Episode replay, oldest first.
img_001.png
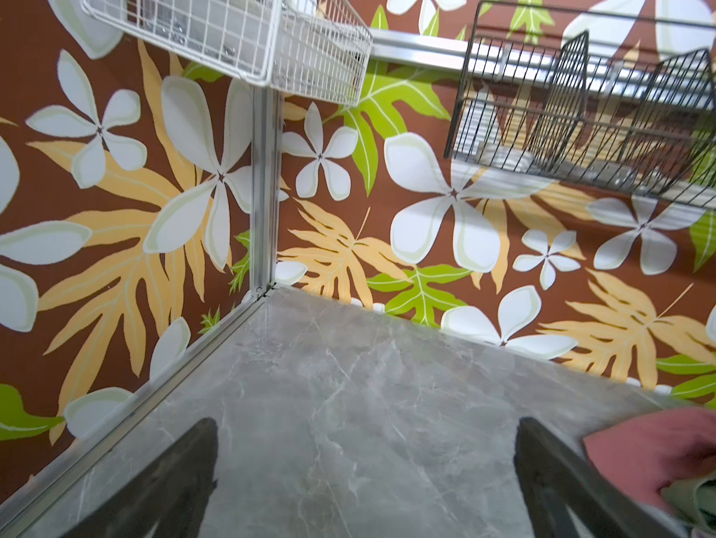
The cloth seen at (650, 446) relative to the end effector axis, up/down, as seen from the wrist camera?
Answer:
A correction of 24.6 cm down.
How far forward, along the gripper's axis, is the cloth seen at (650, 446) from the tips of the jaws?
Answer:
About 16.0 cm, forward only.
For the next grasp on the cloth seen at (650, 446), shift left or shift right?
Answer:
Right!
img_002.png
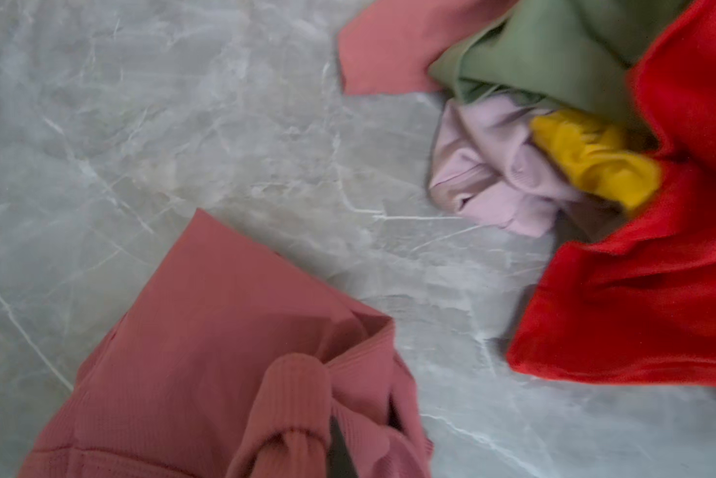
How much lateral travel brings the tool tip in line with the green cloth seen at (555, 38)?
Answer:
Around 14.3 cm right.
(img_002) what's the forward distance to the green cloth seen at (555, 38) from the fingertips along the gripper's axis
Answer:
About 15.7 cm, forward only.
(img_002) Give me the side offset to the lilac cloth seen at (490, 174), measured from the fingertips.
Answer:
Best guess: 12.2 cm right.
